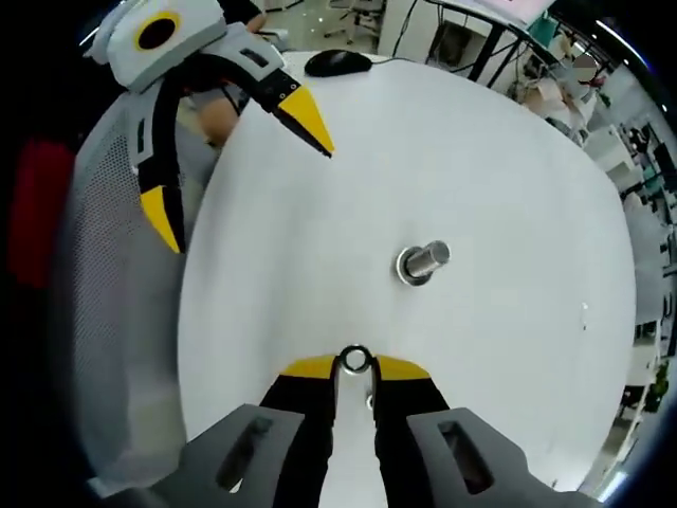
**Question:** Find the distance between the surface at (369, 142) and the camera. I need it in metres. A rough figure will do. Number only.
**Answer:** 0.24

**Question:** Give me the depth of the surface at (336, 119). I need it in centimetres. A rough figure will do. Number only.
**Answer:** 25

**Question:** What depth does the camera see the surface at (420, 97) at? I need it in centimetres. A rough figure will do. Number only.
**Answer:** 27

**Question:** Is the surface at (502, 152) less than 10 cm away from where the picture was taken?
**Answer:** Nope

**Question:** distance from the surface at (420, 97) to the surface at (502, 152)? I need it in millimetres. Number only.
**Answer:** 155

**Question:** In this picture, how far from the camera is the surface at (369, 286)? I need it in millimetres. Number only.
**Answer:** 207

